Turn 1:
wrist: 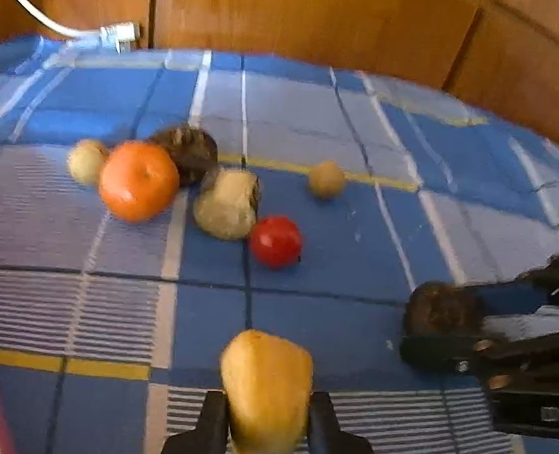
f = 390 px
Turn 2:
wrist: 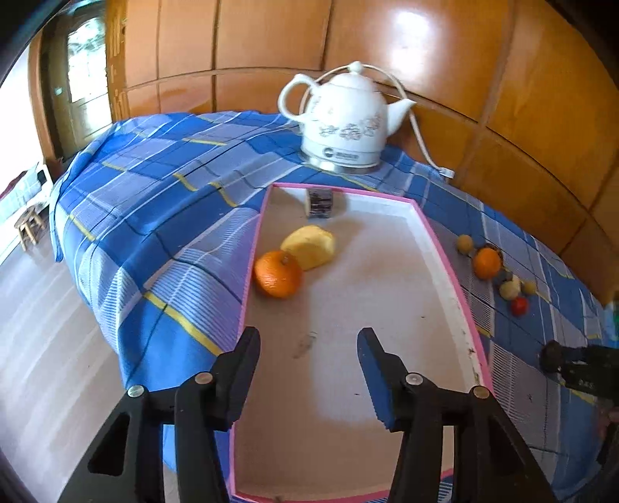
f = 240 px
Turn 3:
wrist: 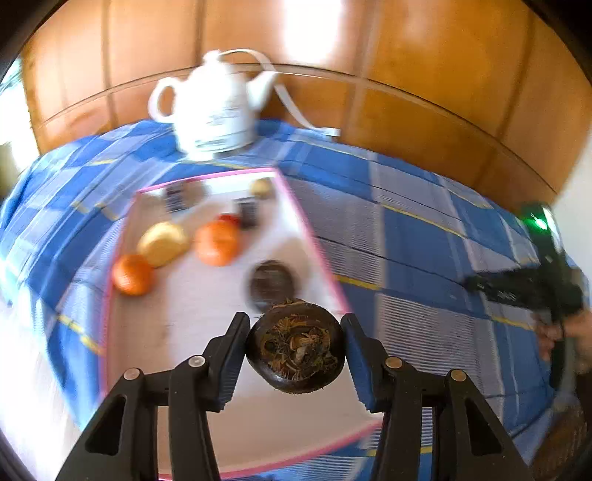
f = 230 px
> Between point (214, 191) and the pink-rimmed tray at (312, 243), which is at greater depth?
Point (214, 191).
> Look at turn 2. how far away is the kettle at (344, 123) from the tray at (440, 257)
245mm.
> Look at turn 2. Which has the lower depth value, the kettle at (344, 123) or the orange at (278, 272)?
The orange.
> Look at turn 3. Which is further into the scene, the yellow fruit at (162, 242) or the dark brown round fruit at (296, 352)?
The yellow fruit.
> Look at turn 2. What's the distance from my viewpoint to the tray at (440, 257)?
222mm.
